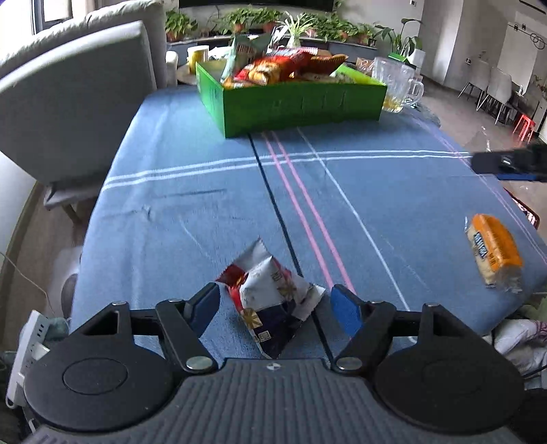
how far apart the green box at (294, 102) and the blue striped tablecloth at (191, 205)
19.9 cm
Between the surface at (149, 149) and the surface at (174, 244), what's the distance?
16.7 cm
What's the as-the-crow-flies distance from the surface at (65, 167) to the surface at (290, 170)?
81.1 cm
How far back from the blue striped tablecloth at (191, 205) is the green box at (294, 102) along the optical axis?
8.6 cm
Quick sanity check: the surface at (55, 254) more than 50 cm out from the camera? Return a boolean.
true
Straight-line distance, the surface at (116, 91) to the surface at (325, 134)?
50.5 cm
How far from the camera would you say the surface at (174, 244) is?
19.7 cm
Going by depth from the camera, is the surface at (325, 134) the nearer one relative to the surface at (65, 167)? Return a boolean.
true
